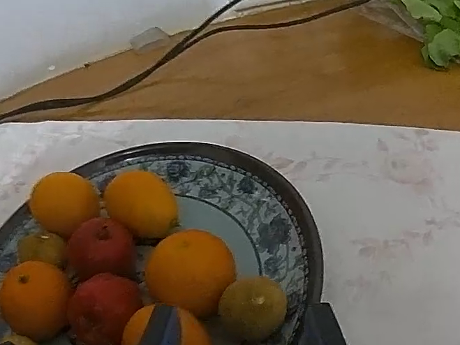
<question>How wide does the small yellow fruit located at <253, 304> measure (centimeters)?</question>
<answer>2.4 centimeters</answer>
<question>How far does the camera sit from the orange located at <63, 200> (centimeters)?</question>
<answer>19.8 centimeters</answer>
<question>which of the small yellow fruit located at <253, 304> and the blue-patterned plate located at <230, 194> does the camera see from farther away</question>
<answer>the blue-patterned plate</answer>
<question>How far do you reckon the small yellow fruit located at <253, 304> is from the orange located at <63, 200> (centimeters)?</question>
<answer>11.1 centimeters</answer>
